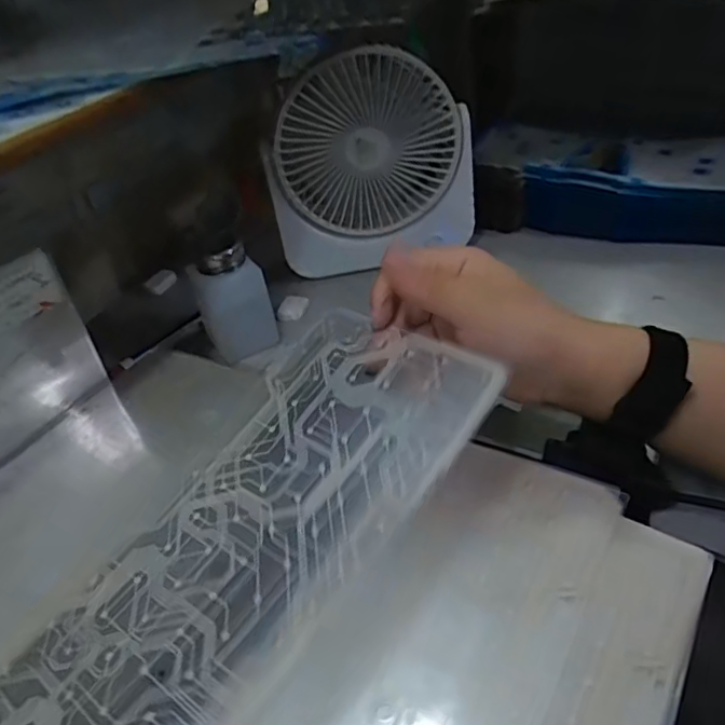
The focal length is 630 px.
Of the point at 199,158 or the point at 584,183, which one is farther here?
the point at 199,158

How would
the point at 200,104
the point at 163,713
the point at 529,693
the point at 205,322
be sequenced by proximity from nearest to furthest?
the point at 163,713 < the point at 529,693 < the point at 205,322 < the point at 200,104

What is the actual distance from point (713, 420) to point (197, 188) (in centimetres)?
59.3

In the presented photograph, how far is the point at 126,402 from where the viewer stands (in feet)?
1.472

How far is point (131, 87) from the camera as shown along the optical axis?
1.029ft

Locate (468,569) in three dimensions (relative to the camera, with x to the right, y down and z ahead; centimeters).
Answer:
(5.4, 10.4, 31.8)

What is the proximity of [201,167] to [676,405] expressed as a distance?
576 mm

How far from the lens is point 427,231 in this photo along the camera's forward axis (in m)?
0.625

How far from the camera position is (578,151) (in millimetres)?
665

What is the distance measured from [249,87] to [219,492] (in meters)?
0.525

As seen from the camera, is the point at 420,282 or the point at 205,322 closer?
the point at 420,282

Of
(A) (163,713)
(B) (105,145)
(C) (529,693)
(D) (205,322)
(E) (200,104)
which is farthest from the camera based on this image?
(E) (200,104)

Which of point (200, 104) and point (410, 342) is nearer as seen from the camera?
point (410, 342)

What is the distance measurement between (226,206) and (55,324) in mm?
167

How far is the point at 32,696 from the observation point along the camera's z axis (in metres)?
0.254

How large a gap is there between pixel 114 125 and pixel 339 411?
0.610ft

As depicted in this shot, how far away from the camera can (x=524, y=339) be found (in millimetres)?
343

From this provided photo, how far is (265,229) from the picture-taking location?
60.9cm

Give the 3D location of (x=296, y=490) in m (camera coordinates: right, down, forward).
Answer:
(-0.032, 0.062, 0.305)

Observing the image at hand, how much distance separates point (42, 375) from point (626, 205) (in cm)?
54.0

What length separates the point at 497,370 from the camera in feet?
1.066

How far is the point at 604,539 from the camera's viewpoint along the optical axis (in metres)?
0.326

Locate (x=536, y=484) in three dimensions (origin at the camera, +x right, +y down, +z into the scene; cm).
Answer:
(9.9, 7.0, 36.0)
